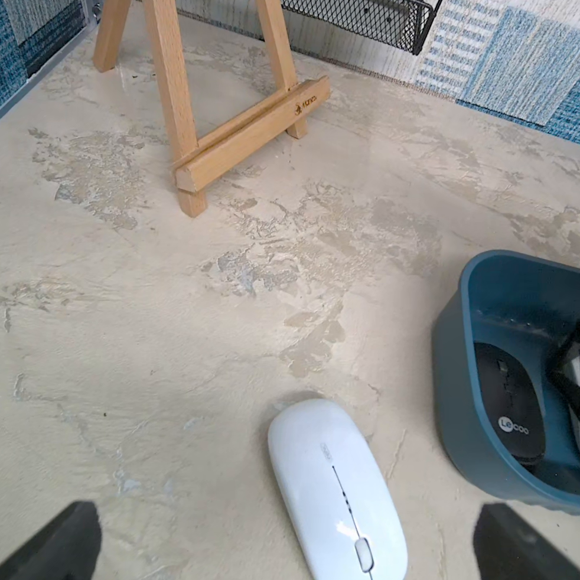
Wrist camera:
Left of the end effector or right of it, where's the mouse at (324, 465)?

right

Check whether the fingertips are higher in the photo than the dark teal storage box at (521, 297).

no

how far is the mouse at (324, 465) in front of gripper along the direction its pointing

0.099 m

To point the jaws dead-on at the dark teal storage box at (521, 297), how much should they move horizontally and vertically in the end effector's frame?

0.185 m right, then 0.057 m down

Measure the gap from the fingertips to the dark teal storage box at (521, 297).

0.294 m

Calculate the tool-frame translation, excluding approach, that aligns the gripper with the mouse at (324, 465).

0.019 m right, then 0.094 m down

